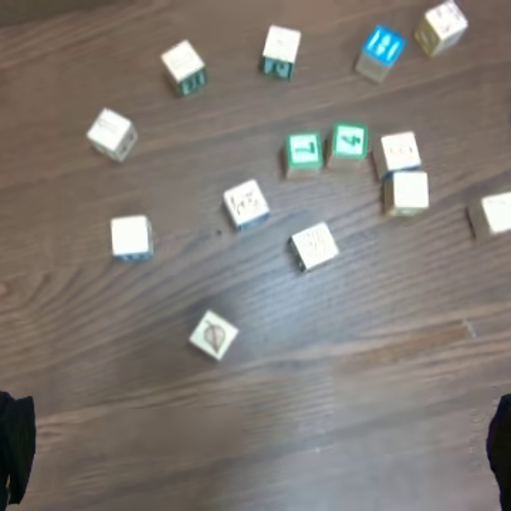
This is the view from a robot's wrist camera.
### vertical gripper-frame offset to the blue-edged cube @ (382, 47)? Give it in metres.
0.059 m up

### Along the approach vector, what's the offset from the TCP to the teal-edged cube @ (304, 158)? Give it in metres.
0.328 m

### if the hand moves 0.6 m straight ahead, does it still fall short of the blue-edged cube @ (382, 47)
Nope

